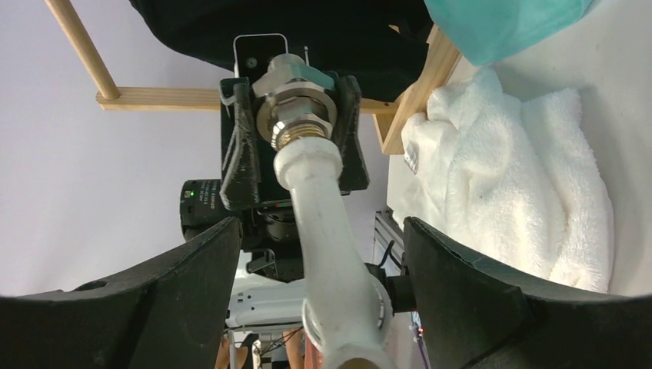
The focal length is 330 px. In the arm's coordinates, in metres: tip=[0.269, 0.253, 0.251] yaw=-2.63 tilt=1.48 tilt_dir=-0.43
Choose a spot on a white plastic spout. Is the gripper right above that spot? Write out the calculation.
White plastic spout: at (326, 239)
Going straight down, the gripper lands: right of the picture
Offset right in the picture ≈ 0.042 m (measured parallel to the ground, though from here the point appears left of the landing spot)
Offset up in the picture ≈ -0.003 m
Picture right, in the arm's axes = (cos(yaw), sin(yaw)) = (cos(-2.63), sin(-2.63)) = (-0.872, -0.490)
Picture up, in the arm's axes = (-sin(yaw), cos(yaw)) = (0.490, -0.872)
Move = offset right · picture right + offset up · picture up = 0.042 · (-0.872, -0.490) + (-0.003) · (0.490, -0.872) = (-0.038, -0.018) m
Target = tip + move = (0.269, 0.253) + (-0.038, -0.018) = (0.231, 0.235) m
Length of the move = √((-0.038)² + (-0.018)²) = 0.042 m
Lined up (within 0.02 m)? 0.042 ≥ 0.02, so no
